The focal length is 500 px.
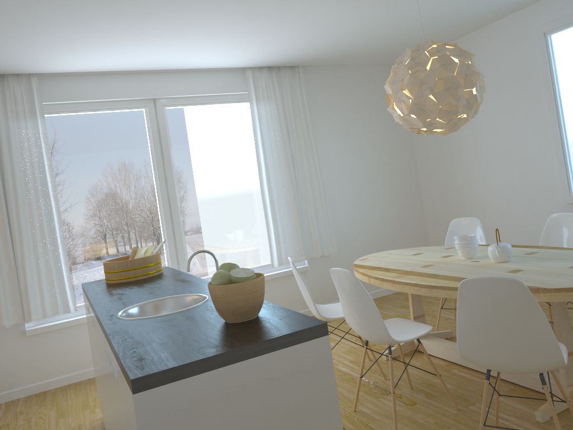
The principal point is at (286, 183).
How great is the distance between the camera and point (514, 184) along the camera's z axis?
4882 mm

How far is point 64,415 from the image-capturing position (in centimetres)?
361

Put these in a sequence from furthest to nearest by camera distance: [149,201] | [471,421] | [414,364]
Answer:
1. [149,201]
2. [414,364]
3. [471,421]

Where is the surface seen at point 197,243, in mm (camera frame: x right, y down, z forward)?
(-890, 597, 4968)

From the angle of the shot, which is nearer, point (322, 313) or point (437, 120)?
point (437, 120)

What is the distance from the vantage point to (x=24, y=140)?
4.22 meters

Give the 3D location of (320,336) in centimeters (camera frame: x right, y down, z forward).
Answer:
(11, 48, 154)

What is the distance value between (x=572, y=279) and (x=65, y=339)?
3.92m

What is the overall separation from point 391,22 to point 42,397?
14.2 feet

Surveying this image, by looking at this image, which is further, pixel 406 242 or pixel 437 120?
pixel 406 242

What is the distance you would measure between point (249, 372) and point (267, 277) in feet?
12.1

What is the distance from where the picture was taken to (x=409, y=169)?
6.06 metres

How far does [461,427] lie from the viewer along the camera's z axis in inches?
103

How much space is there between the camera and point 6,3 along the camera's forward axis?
9.48 feet

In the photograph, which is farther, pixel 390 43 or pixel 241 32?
pixel 390 43

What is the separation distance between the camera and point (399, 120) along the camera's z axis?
338cm

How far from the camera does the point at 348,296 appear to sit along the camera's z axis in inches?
110

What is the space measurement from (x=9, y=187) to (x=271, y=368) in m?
3.53

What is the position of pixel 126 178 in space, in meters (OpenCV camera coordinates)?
(-1.53, -0.05, 4.72)

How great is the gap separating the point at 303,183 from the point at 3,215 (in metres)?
2.83

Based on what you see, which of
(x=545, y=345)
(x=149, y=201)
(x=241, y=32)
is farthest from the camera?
(x=149, y=201)

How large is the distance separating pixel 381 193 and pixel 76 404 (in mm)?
3766

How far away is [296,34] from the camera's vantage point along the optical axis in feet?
14.1
